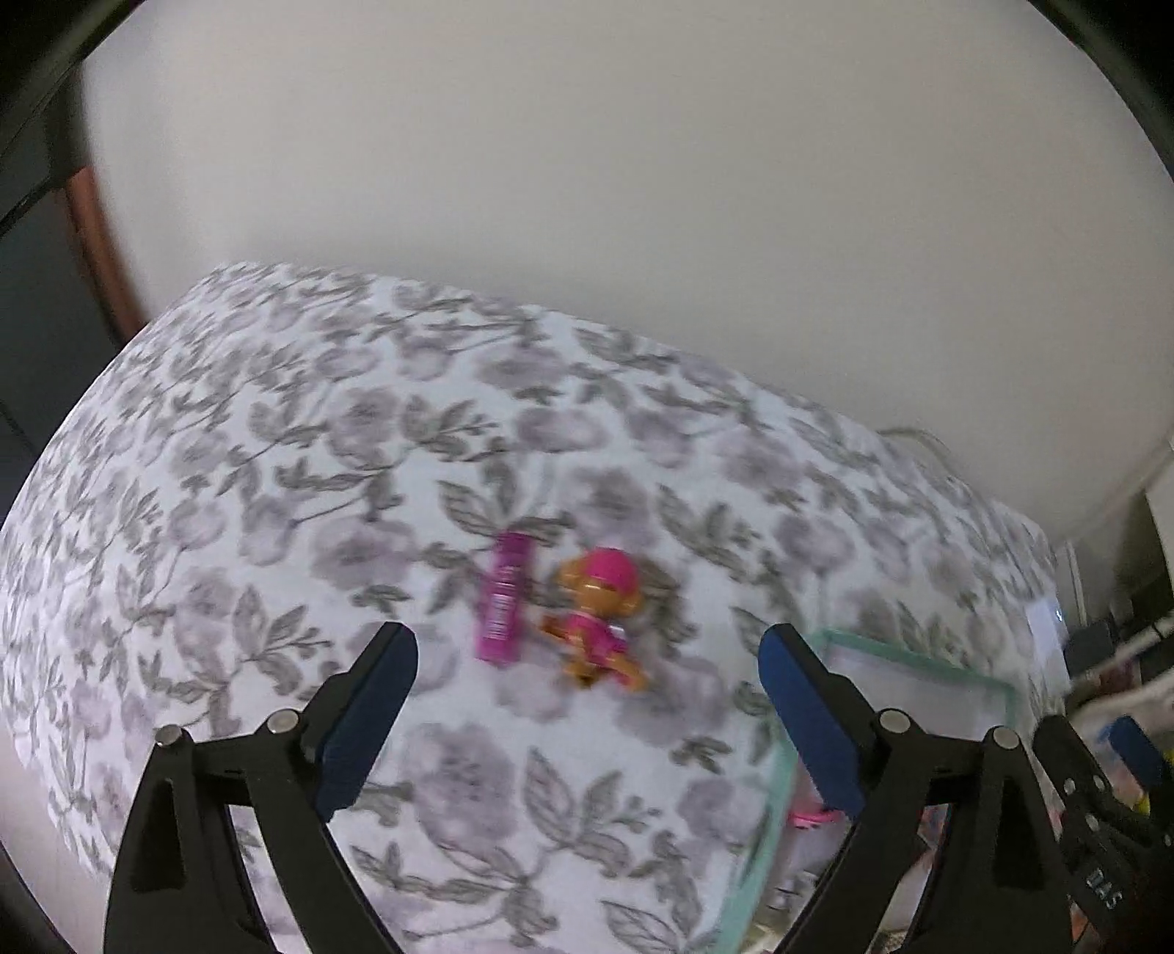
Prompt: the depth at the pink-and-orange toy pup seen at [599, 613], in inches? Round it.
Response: It's about 9 in away.

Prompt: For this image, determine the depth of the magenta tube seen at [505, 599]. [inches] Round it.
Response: About 10 in.

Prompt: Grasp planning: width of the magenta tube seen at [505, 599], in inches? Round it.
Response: I'd say 1 in.

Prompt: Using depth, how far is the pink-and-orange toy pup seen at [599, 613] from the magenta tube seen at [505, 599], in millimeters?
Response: Roughly 55 mm in a straight line.

